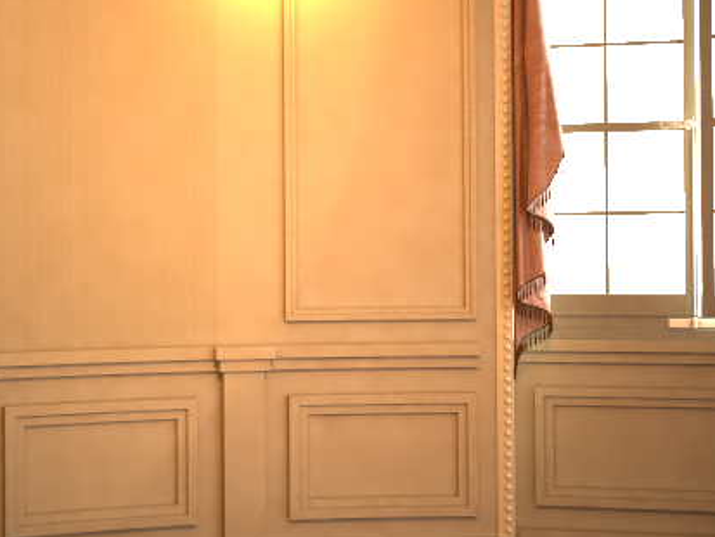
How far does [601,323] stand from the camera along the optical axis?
19.0 feet

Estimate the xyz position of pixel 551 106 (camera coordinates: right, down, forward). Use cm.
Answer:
(68, -57, 545)

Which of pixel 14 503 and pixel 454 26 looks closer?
pixel 14 503

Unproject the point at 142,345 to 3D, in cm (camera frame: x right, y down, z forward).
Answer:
(-75, 27, 535)

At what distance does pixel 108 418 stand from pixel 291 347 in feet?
2.28

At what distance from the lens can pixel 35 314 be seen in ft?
17.0

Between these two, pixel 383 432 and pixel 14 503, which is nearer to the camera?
pixel 14 503

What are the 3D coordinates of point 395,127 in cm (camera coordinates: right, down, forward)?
(14, -51, 557)

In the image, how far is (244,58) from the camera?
17.9 feet

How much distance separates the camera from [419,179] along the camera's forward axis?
5580mm

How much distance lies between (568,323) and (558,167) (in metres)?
0.68

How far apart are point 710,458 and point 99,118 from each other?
2.54m

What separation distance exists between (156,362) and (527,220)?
1394mm

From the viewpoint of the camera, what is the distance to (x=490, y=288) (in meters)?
5.60

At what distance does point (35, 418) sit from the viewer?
17.0 ft

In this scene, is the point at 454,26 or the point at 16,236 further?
the point at 454,26

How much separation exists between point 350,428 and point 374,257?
2.05ft

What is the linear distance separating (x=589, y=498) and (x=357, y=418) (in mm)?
943

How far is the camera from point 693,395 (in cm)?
570

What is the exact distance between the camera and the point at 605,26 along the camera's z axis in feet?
18.9

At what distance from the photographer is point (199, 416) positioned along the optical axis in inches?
214
